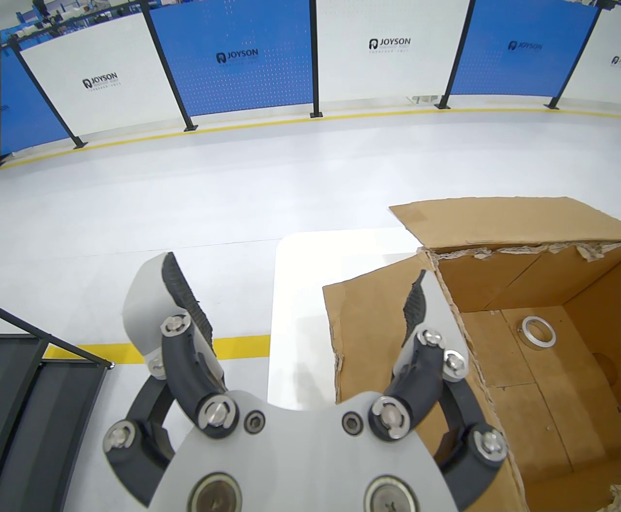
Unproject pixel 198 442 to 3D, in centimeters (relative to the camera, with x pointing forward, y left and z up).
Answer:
(6.7, 3.1, -5.4)

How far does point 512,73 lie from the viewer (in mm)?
2294

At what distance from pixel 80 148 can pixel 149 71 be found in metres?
1.219

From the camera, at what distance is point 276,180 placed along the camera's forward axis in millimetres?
1798

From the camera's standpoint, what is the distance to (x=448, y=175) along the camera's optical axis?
1.744 metres

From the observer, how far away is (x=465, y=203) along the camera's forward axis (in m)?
0.314

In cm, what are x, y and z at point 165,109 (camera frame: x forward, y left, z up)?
(239.5, 146.3, 163.9)

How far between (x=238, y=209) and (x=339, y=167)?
0.891 m

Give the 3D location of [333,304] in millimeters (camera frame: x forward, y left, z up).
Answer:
(265, -36, -48)

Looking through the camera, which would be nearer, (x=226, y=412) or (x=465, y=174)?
(x=226, y=412)

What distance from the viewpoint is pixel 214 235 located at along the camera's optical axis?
4.762ft

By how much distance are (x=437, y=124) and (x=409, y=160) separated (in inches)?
34.28

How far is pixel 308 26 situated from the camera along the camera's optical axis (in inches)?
77.77

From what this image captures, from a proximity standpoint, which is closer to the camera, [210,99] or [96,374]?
[96,374]

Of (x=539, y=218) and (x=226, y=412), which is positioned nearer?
(x=226, y=412)

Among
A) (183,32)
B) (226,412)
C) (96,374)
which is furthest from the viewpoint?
(183,32)

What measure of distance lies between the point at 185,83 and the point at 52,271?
2.099 m

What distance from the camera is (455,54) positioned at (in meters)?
2.173

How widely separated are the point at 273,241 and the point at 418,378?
1.348 meters

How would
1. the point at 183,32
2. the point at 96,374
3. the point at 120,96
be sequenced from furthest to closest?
the point at 120,96
the point at 183,32
the point at 96,374

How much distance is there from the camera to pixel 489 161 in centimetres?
184.8

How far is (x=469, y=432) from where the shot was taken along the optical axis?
0.071 metres

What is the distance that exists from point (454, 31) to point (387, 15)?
0.706 meters
